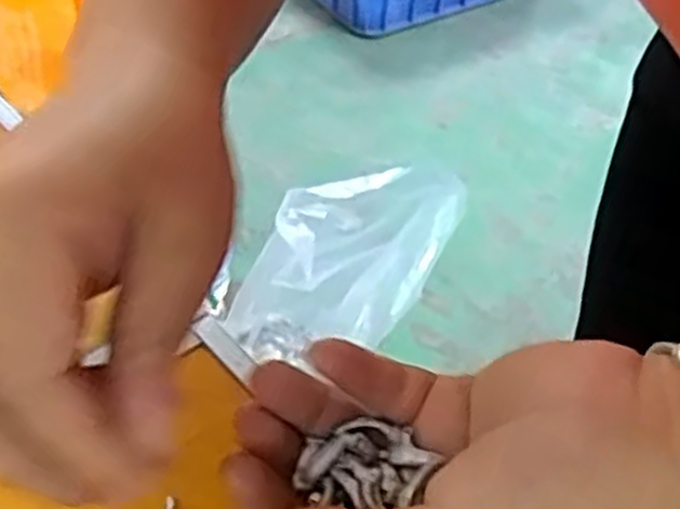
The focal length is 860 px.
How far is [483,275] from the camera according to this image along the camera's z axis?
1.27 m

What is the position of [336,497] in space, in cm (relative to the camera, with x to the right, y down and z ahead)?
(0.0, 6.8, 23.6)

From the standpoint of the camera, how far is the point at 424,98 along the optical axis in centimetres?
154.7

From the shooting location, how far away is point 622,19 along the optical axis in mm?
1748

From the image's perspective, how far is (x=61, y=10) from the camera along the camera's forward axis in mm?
817

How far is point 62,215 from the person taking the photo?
20.0 cm

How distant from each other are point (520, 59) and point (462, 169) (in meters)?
0.35

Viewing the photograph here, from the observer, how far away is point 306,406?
248mm

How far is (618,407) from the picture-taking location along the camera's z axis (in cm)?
20.2

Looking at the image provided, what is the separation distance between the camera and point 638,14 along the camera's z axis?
1719 millimetres

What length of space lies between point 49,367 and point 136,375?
0.02 meters

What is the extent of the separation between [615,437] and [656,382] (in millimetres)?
22

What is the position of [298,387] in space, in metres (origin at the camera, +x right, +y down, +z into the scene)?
(-0.011, 0.038, 0.246)

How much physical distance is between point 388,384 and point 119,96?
0.351ft

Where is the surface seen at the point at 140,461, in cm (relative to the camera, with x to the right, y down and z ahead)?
(-4.8, 5.1, 21.1)

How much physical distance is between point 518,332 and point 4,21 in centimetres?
74.0

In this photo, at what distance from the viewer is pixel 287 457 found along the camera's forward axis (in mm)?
245
